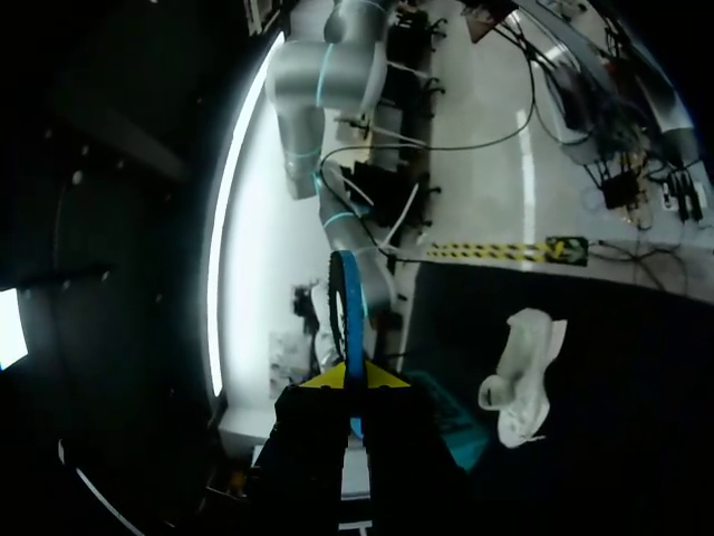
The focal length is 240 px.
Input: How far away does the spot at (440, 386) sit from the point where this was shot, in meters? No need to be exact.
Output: 0.67
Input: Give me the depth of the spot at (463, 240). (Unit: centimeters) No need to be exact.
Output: 187
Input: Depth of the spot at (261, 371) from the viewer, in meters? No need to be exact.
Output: 3.22
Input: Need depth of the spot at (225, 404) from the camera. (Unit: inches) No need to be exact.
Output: 123
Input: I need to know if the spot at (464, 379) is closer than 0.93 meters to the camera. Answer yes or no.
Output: yes
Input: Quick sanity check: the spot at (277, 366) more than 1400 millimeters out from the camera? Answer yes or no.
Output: yes
